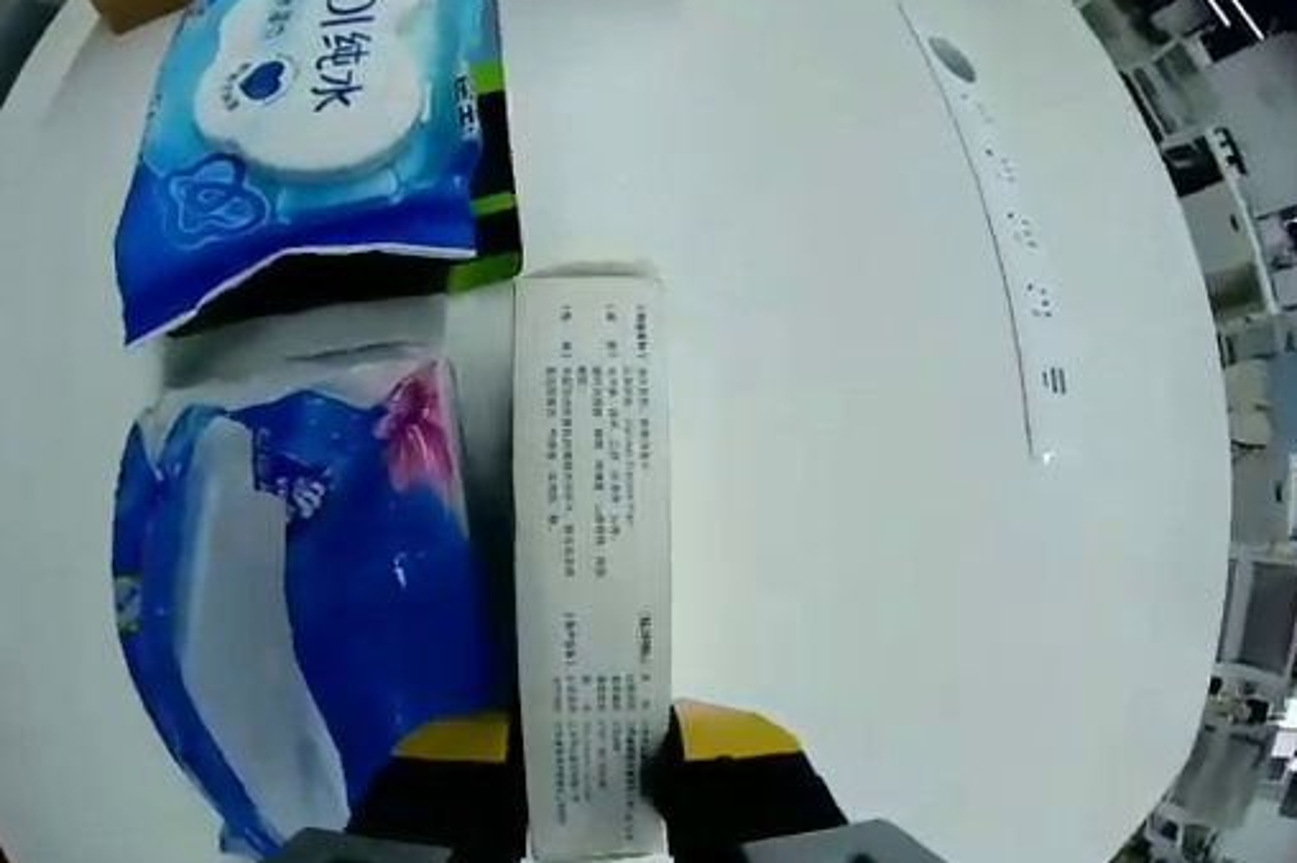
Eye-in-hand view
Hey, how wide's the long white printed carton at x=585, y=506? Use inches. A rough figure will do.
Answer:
1
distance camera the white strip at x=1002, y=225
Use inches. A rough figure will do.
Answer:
8
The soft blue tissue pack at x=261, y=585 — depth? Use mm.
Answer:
85
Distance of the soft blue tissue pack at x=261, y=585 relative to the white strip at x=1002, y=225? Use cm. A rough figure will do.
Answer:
33
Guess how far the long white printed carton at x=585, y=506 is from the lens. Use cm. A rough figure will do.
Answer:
10
